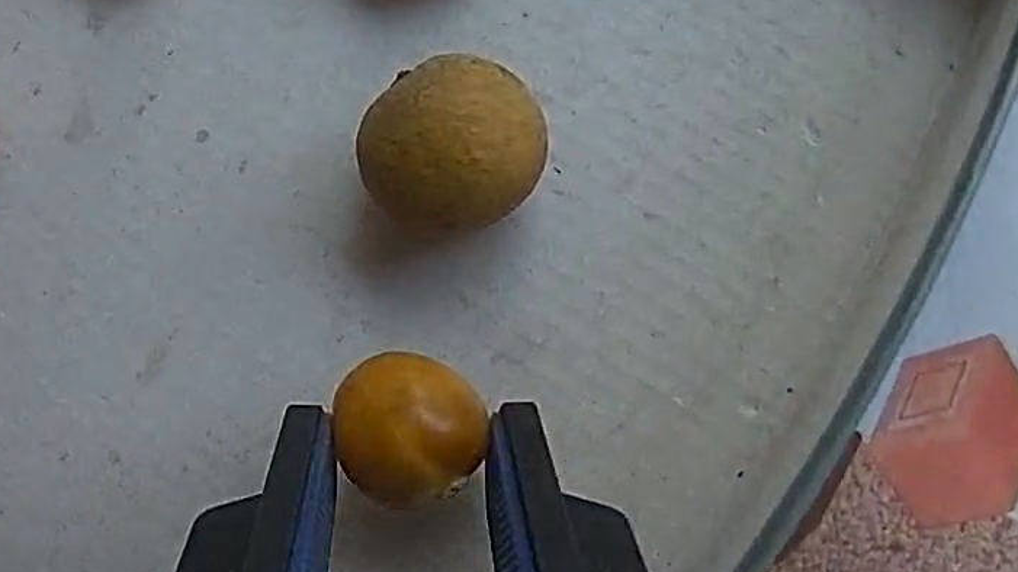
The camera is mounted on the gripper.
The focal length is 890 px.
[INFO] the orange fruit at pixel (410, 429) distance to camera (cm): 11
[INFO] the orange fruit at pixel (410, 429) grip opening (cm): 2
